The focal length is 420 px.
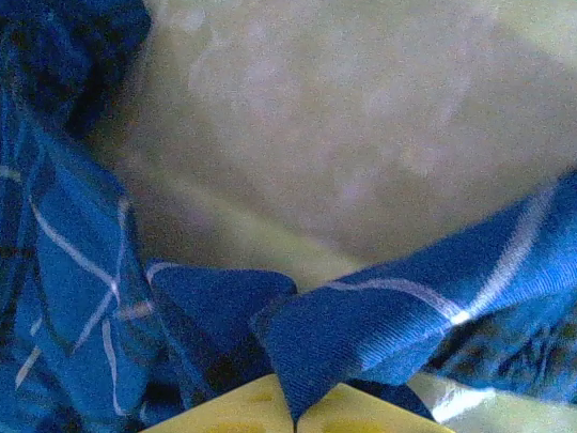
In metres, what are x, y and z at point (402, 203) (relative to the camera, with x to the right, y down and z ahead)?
(0.048, -0.005, 0.177)

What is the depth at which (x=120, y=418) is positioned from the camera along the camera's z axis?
17.6 centimetres

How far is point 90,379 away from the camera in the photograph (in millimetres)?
179

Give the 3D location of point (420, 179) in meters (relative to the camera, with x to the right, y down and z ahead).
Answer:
(0.055, -0.016, 0.175)

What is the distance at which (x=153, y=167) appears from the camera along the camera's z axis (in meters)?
0.208

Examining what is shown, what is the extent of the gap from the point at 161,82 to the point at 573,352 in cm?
21.0

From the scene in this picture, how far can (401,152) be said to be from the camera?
0.176m

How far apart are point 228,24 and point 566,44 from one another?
0.140 m

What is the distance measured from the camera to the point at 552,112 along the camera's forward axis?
0.161 meters

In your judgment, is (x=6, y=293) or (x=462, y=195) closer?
(x=462, y=195)

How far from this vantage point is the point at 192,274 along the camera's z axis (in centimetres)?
13.6

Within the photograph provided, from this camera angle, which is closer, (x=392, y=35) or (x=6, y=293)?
(x=392, y=35)

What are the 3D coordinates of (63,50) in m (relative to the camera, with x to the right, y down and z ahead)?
(-0.099, -0.073, 0.183)

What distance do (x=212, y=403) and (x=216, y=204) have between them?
13.3 centimetres

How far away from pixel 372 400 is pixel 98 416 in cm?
15.6

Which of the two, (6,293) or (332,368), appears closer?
(332,368)

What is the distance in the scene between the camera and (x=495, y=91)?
0.166m

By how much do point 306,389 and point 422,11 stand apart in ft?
0.524

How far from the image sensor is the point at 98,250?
161mm

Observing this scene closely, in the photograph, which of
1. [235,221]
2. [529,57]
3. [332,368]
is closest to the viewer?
[332,368]

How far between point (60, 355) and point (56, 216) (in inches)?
2.63

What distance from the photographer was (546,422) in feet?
0.544

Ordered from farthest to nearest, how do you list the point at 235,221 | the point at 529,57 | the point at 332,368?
the point at 235,221 > the point at 529,57 > the point at 332,368
